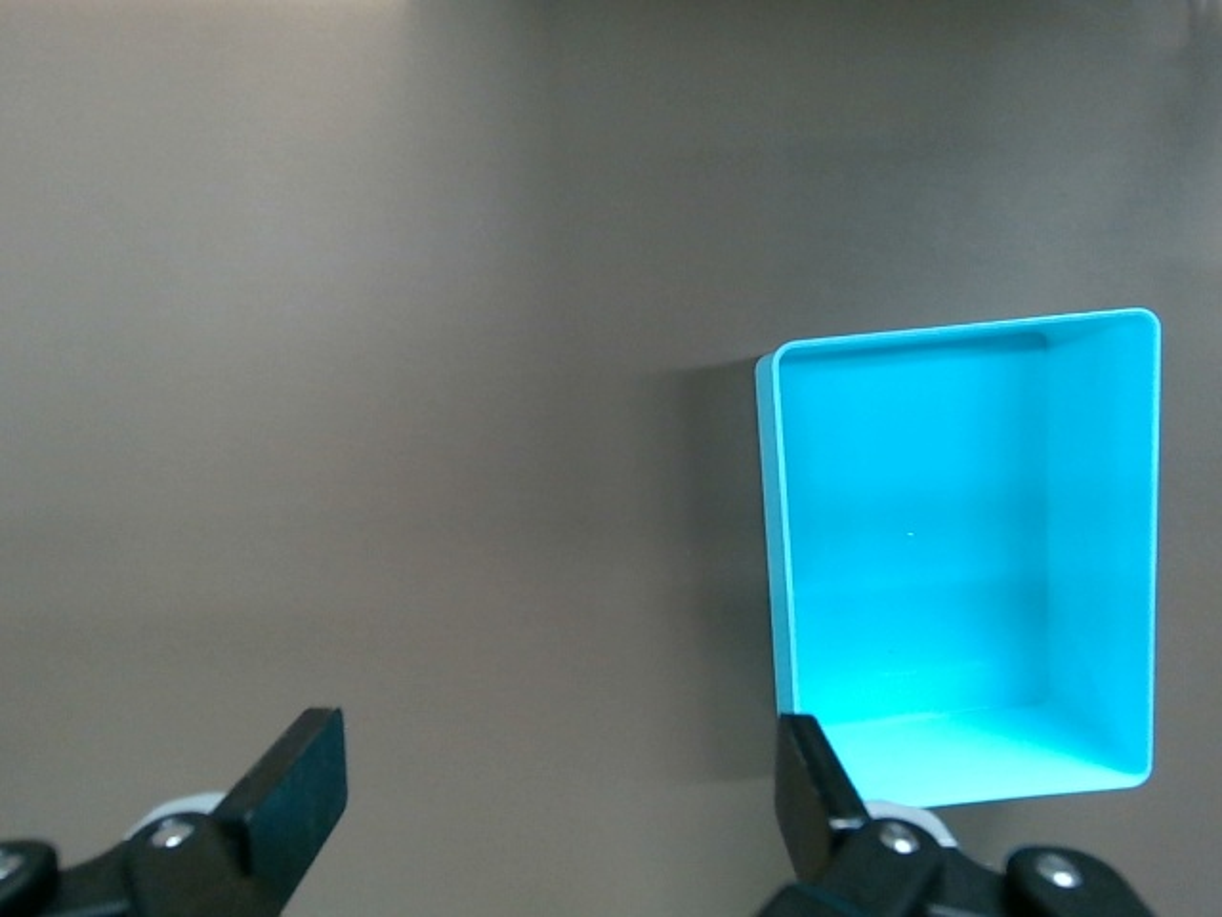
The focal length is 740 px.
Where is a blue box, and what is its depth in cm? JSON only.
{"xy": [961, 476], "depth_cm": 56.1}
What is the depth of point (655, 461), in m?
0.555
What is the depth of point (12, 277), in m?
0.530
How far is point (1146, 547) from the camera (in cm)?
47.4
